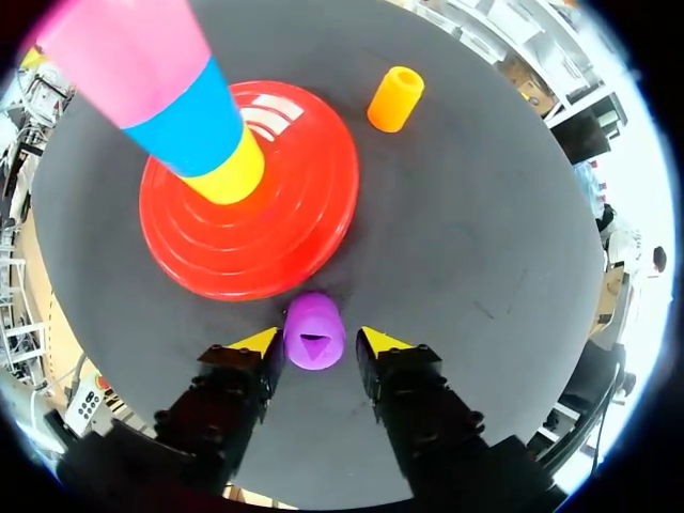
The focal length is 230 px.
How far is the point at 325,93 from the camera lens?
0.162 meters

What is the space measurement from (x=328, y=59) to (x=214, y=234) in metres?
0.195

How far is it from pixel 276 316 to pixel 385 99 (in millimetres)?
174

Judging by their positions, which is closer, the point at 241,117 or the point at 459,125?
the point at 241,117

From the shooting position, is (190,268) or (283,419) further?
(283,419)

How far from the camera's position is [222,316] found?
0.148 m

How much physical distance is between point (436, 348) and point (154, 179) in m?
0.261

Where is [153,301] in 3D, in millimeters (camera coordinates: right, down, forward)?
(-147, 44, 144)

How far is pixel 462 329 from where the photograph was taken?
163mm

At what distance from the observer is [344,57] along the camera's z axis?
0.165 m

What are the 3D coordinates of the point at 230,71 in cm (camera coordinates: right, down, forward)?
(-9.8, -17.8, 15.6)

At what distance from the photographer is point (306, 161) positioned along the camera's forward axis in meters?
0.134

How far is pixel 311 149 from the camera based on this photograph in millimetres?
135

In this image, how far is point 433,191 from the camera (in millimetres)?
165

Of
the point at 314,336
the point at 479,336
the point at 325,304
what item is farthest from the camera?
the point at 479,336

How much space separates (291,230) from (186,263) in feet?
0.239

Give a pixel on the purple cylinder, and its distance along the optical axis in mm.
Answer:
(313,333), 102 mm

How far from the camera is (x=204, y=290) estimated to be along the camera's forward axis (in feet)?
0.416
